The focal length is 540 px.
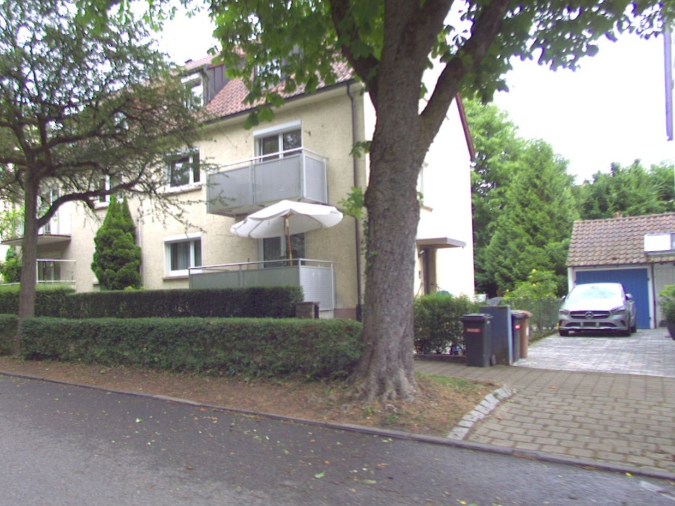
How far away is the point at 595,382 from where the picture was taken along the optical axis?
8.45 metres

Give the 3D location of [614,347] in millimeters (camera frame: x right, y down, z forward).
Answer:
(6314, 2137, 13399)

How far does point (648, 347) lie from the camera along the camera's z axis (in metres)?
13.3

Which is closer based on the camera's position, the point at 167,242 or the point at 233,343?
the point at 233,343

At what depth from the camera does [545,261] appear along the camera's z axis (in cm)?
2435

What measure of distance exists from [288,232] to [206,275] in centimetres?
284

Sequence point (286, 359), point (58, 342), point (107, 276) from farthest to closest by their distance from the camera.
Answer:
1. point (107, 276)
2. point (58, 342)
3. point (286, 359)

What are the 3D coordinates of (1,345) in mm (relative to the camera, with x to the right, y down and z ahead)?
(-7635, 2039, 11486)

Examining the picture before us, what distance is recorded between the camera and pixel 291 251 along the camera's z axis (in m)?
16.1

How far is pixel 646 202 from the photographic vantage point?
1330 inches

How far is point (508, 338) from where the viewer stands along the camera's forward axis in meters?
10.1

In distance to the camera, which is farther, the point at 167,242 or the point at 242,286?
the point at 167,242

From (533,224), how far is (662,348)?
518 inches

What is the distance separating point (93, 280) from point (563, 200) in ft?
67.9

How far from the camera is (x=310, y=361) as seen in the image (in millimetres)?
7701

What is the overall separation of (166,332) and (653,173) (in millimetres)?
33803

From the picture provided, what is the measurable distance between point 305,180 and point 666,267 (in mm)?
13803

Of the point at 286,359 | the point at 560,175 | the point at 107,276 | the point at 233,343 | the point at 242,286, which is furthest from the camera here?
the point at 560,175

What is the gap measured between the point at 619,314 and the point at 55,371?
14.5 meters

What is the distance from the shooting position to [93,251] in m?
20.7

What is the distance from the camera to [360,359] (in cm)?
684

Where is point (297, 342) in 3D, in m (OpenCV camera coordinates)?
(-0.59, 1.24, 7.74)

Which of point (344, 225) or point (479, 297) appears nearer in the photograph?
point (479, 297)
